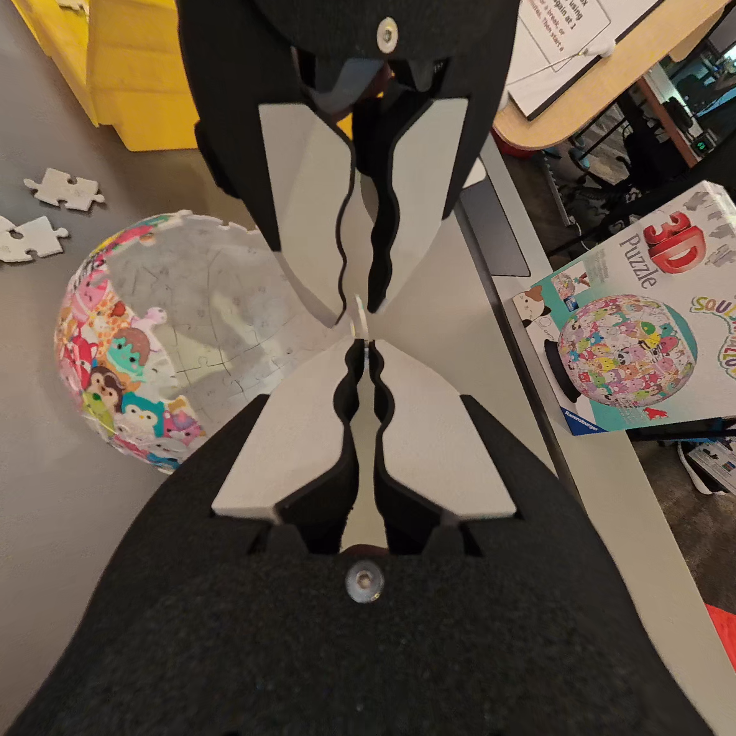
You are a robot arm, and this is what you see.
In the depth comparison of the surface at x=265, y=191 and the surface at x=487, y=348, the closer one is the surface at x=265, y=191.
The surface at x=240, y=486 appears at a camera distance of 7 cm.
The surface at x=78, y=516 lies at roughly 17 cm from the camera.
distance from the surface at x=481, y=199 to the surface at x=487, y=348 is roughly 26 cm
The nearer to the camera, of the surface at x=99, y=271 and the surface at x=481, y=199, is the surface at x=99, y=271.
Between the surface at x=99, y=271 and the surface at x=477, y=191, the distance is 50 cm.
